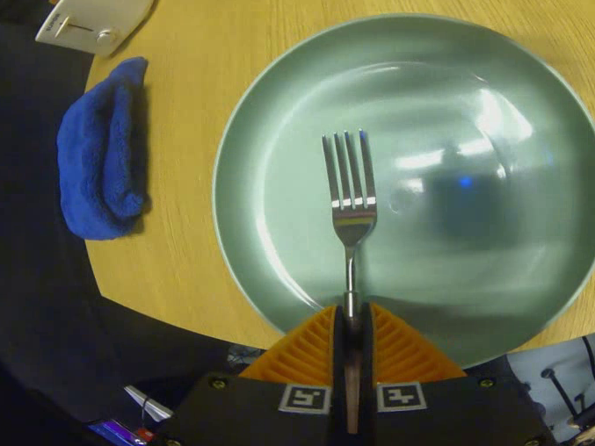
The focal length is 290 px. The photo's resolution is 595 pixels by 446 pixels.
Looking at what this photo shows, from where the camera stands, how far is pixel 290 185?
154 mm

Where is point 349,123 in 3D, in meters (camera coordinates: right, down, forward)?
(0.025, -0.057, 0.135)

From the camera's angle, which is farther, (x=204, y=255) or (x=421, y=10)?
(x=204, y=255)

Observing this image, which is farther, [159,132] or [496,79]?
[159,132]

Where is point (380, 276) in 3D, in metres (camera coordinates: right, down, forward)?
(0.040, 0.031, 0.136)

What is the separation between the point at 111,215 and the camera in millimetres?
210

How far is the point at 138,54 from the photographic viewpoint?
0.799ft

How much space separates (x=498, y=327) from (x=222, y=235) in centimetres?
14.8

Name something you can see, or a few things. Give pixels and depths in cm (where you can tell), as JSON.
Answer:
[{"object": "plate", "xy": [279, 257], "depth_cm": 16.1}, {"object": "fork", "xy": [351, 191], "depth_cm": 13.9}, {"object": "pale flat box", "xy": [103, 1]}, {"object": "blue cloth", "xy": [103, 152]}]

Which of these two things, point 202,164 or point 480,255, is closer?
point 480,255

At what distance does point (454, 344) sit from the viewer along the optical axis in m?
0.110

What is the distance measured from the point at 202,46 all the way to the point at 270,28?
70 millimetres

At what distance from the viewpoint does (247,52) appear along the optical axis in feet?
0.552

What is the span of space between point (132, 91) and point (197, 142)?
114mm

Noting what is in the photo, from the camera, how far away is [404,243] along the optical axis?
130mm

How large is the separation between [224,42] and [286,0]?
0.061 m

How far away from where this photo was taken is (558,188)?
0.086m

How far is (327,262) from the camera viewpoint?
149mm
